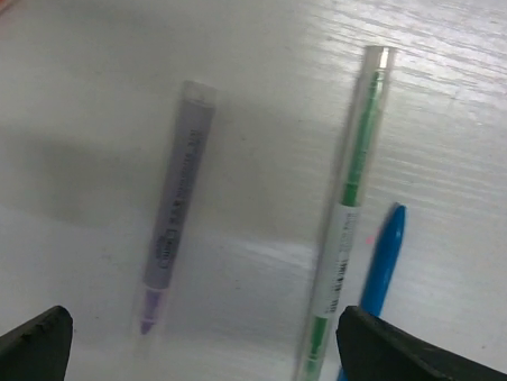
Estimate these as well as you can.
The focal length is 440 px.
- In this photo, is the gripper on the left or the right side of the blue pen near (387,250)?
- Left.
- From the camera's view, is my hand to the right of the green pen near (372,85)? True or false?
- False.
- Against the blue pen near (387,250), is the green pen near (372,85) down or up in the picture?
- Up.
